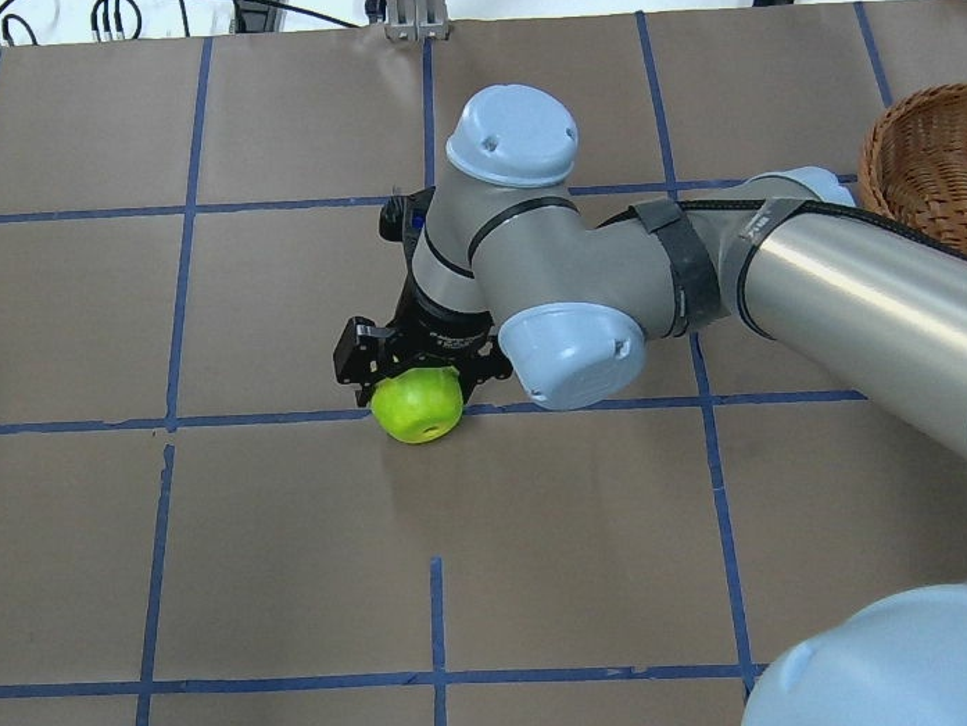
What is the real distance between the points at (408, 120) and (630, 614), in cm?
56.3
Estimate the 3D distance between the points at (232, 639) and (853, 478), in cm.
54.7
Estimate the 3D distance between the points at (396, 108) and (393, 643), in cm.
56.9
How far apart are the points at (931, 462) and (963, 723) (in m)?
0.712
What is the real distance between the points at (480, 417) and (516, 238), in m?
0.319
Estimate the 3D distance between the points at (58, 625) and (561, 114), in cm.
58.0
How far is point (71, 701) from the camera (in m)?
0.796
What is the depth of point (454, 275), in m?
0.664
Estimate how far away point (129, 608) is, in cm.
82.6
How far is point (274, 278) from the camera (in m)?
0.953
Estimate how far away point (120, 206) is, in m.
0.998
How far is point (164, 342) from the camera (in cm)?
93.4
